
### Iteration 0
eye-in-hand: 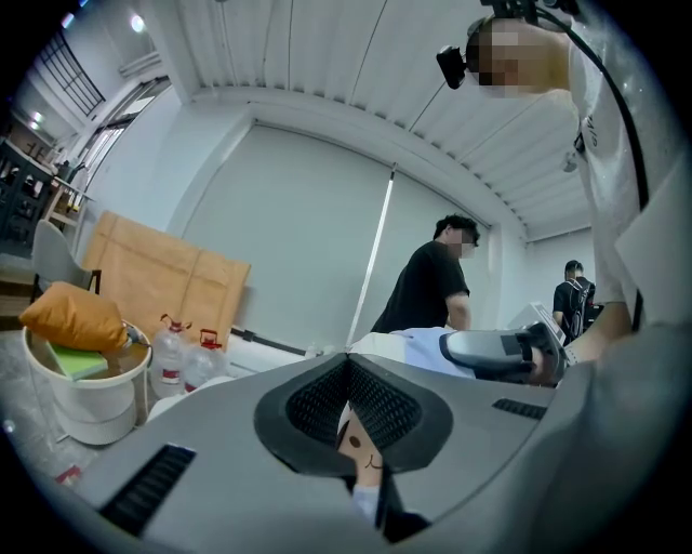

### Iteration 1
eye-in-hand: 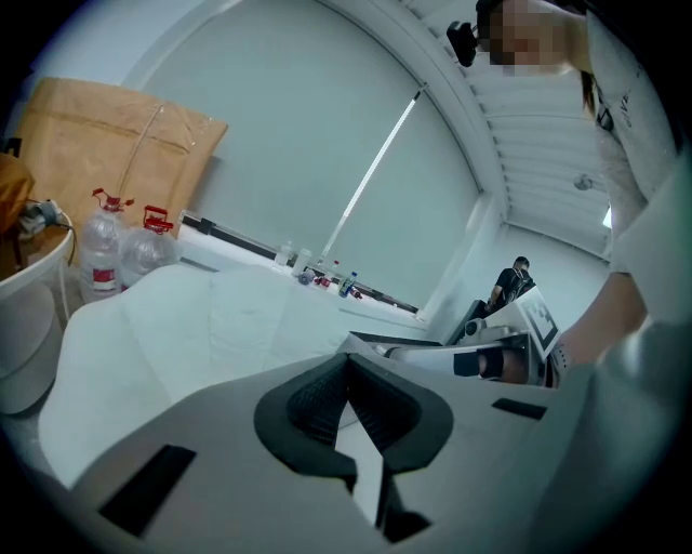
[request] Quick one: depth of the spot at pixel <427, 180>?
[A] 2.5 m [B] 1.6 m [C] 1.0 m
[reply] B
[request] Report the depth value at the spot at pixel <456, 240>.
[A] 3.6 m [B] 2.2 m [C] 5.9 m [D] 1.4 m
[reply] B
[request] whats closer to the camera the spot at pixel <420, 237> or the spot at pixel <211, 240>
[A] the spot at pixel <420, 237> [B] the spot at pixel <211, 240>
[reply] B
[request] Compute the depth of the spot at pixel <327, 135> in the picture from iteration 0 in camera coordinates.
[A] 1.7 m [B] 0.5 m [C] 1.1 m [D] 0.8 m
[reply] A
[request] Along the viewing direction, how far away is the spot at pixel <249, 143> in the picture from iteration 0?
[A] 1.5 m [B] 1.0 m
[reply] A
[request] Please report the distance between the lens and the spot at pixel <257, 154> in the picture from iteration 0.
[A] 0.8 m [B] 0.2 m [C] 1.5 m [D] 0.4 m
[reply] C
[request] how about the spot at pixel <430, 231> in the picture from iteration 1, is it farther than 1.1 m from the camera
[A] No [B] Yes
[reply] B
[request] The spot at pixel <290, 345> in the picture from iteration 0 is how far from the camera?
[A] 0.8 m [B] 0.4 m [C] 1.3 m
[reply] C
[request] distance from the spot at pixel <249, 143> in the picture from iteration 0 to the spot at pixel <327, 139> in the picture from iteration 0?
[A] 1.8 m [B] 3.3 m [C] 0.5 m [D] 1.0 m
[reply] D
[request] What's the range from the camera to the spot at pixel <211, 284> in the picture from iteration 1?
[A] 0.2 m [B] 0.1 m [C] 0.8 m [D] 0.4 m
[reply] D
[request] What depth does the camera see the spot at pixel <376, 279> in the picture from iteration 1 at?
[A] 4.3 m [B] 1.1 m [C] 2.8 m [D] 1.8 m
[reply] D
